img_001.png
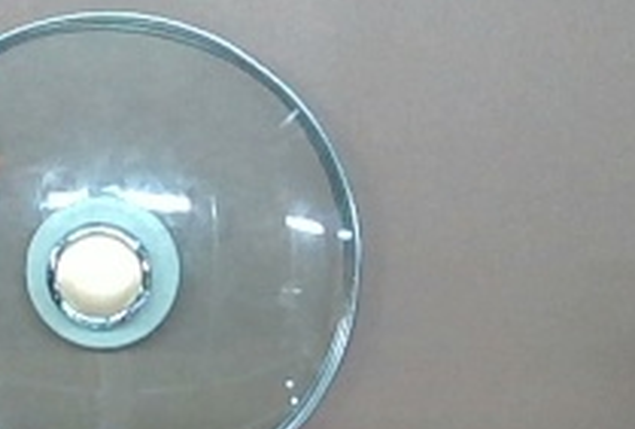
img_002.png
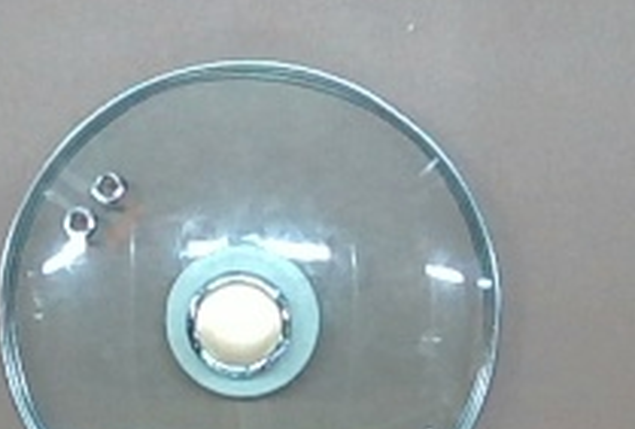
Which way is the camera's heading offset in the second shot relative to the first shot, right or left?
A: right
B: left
B
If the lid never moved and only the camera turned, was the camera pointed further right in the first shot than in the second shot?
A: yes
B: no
A
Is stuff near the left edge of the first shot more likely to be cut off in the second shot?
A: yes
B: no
B
